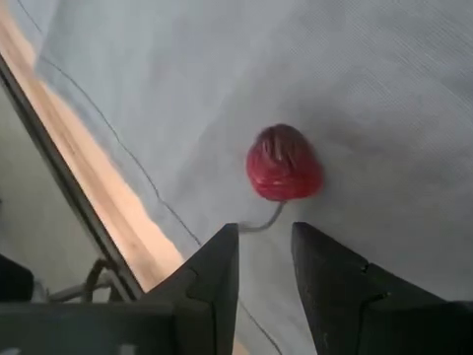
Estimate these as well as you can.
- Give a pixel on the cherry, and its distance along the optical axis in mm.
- column 283, row 162, 94 mm
